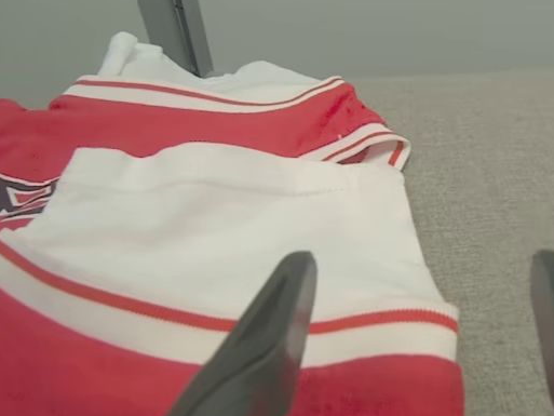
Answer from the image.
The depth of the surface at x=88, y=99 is three hundred ten millimetres.
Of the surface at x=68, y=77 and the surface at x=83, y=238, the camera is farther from the surface at x=68, y=77.
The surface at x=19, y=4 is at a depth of six hundred sixty-eight millimetres.
